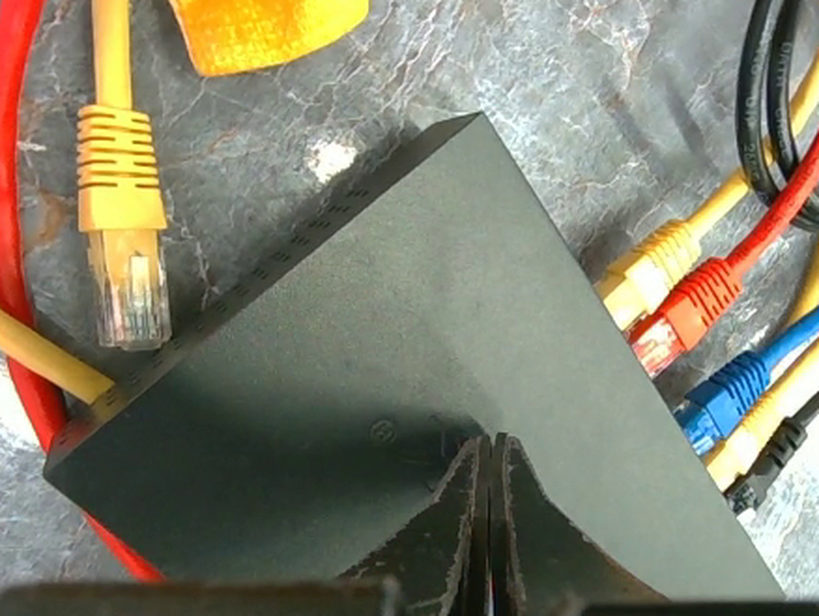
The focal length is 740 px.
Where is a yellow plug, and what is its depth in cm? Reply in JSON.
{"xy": [120, 212], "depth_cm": 13.1}
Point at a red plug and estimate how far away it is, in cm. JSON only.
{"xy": [705, 294], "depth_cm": 17.9}
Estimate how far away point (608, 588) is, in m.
0.080
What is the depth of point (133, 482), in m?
0.125
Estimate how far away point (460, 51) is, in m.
0.166
